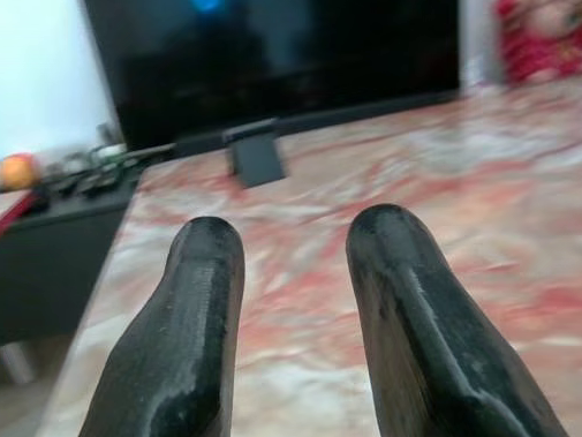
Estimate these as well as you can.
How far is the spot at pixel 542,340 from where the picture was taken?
Approximately 295 mm.
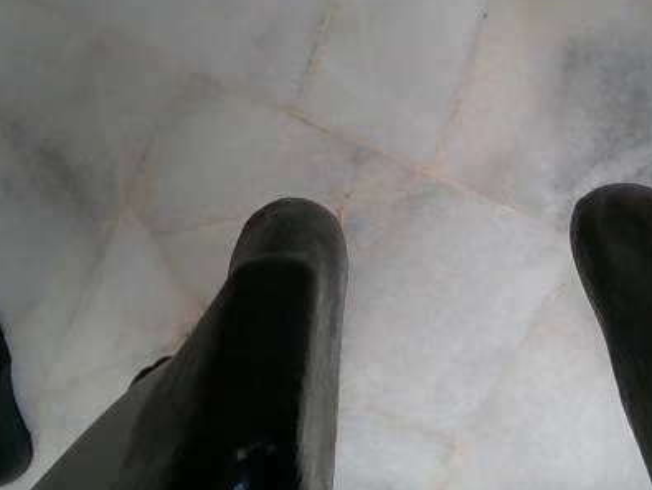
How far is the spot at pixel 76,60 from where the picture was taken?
Approximately 634 mm.
